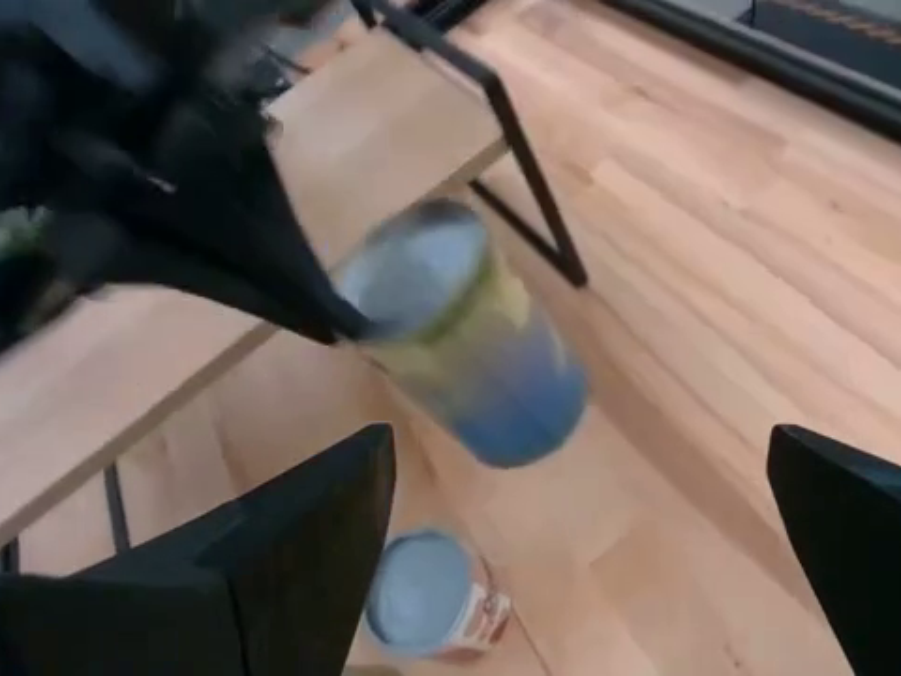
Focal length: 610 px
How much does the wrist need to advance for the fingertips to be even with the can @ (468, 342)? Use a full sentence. For the fingertips to be even with the can @ (468, 342), the arm must advance 105 millimetres.
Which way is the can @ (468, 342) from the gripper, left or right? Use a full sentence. The lateral correction needed for the can @ (468, 342) is to the left.
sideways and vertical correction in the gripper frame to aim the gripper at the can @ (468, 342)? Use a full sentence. The alignment correction needed for the can @ (468, 342) in the gripper's frame is 34 millimetres left and 20 millimetres down.
